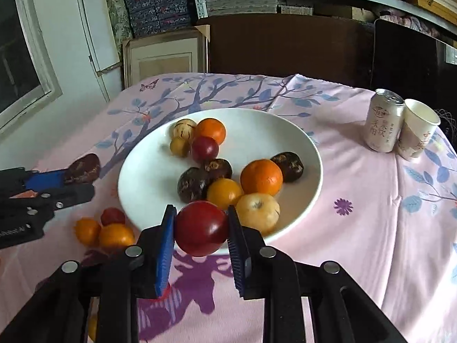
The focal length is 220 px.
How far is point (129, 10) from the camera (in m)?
1.22
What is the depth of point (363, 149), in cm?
26.8
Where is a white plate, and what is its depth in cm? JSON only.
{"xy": [150, 173], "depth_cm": 29.2}
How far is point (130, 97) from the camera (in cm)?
55.3
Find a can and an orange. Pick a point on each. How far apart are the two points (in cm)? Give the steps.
Can: at (381, 135), depth ≈ 23.9 cm
Orange: at (261, 176), depth ≈ 21.1 cm
Gap in the image plane ≈ 21.8 cm
Depth gap = 23.9 - 21.1 = 2.8 cm
Straight-line distance = √(gap in the image plane² + depth gap²) = √(21.8² + 2.8²) = 22.0 cm
